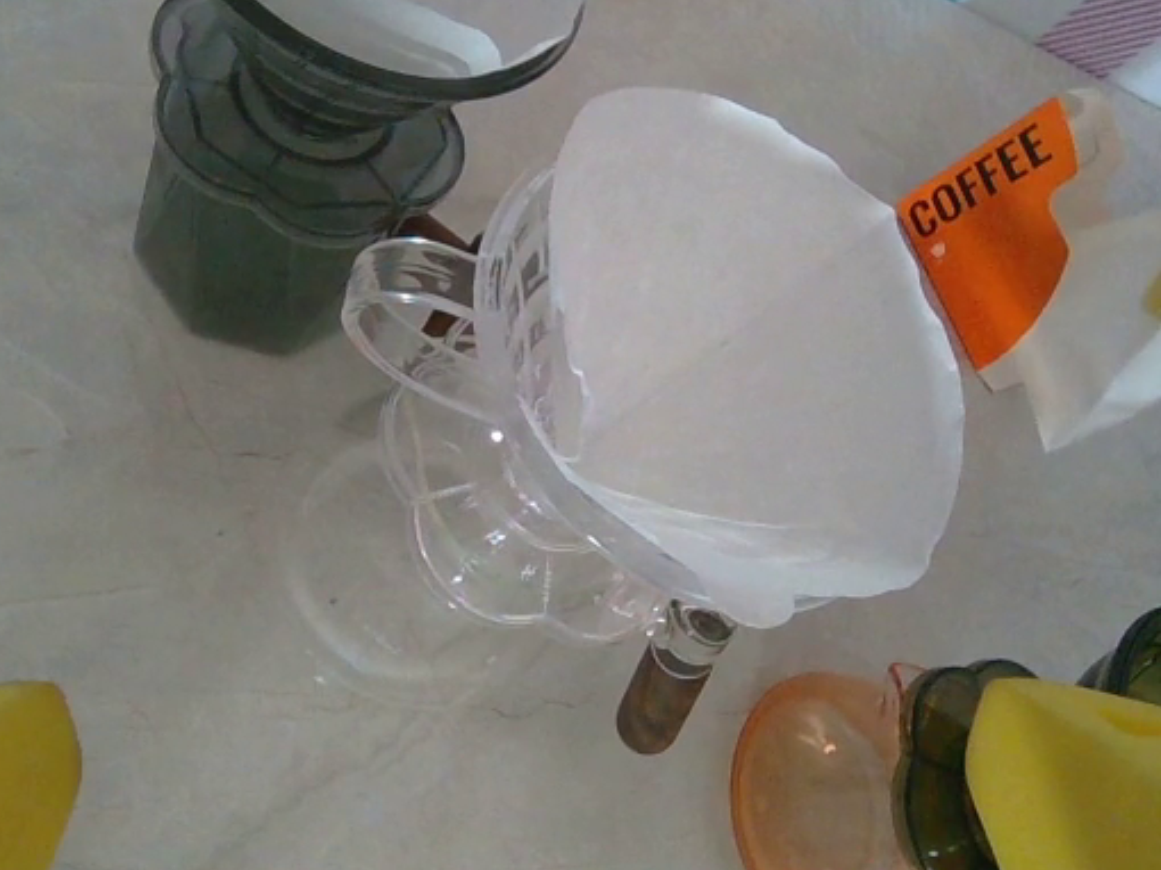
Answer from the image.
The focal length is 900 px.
<question>Let's figure out how wide the white paper cone seen at x=756, y=345 is. Measure in mm. Just the number.</question>
<answer>97</answer>
<question>Give me the range from the camera to the dark dripper seen at x=256, y=231. Measure in mm. Just the number.</question>
<answer>257</answer>
